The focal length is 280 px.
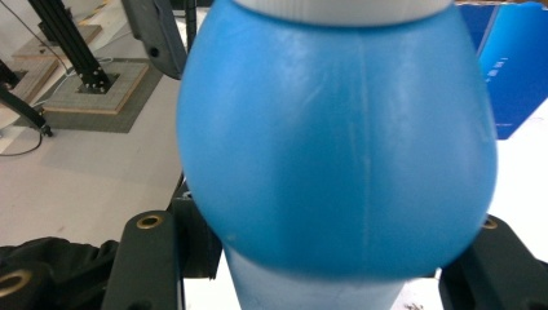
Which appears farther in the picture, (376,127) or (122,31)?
(122,31)

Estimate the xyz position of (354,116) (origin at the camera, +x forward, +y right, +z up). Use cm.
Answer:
(4.8, 1.4, 0.7)

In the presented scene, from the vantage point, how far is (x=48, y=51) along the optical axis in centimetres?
173.2

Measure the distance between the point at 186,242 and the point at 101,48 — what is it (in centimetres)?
209.4

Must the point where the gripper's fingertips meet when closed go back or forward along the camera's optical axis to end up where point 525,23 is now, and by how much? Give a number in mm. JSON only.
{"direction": "forward", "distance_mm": 120}

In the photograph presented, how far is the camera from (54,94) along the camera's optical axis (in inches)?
57.63

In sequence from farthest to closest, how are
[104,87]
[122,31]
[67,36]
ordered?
[122,31] → [104,87] → [67,36]

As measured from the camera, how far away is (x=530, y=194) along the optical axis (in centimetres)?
29.6

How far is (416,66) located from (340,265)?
40 mm

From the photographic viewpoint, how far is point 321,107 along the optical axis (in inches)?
1.91

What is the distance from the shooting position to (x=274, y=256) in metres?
0.058

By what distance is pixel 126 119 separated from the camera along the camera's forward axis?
4.426 ft

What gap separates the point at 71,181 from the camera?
3.750 feet

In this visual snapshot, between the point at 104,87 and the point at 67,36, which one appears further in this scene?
the point at 104,87

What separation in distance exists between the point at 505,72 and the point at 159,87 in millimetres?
1517

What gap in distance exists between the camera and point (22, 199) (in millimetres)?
1097

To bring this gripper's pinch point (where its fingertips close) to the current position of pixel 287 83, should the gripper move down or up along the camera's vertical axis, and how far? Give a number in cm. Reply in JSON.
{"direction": "up", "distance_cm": 1.9}

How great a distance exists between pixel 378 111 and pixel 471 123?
2.1 cm

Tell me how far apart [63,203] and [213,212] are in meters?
1.304

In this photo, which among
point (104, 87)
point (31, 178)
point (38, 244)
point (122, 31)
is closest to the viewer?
point (38, 244)

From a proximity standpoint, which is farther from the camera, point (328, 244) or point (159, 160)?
point (159, 160)

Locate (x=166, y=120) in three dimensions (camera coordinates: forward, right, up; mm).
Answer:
(1338, -512, 162)

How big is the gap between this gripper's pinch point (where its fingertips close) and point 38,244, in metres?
0.462

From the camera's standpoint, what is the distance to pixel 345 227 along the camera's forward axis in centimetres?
5.4

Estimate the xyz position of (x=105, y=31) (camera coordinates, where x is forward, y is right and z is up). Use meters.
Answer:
(1.895, -1.143, 0.837)

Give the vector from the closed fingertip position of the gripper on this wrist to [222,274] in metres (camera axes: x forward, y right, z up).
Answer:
(0.146, -0.055, -0.104)

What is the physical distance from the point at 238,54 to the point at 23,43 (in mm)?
2506
